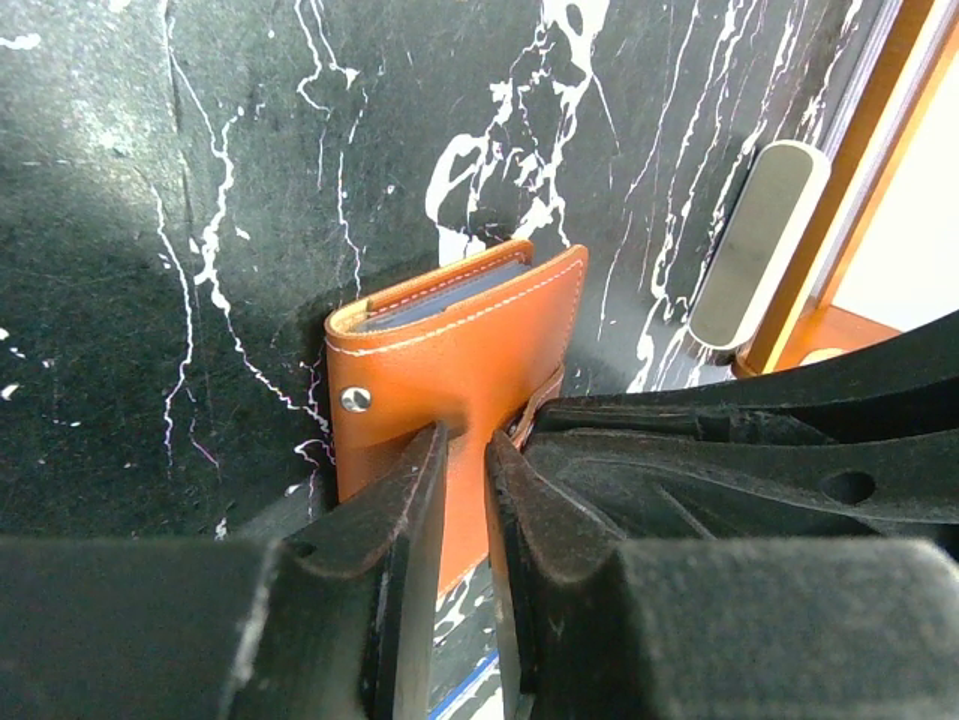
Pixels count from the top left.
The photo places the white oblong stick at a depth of 0.287 metres.
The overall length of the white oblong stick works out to 0.106 metres.
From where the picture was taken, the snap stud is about 0.124 metres away.
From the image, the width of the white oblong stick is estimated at 0.038 metres.
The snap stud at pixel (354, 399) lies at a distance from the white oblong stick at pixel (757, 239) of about 0.242 metres.
